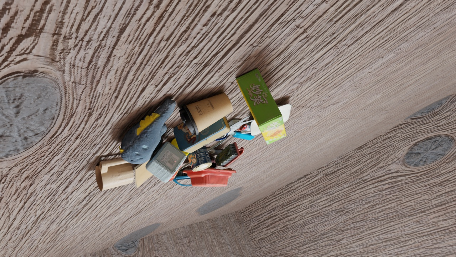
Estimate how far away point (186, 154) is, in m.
1.139
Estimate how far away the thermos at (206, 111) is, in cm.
91.5
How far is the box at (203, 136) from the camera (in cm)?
101.3
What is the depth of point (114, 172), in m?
1.035
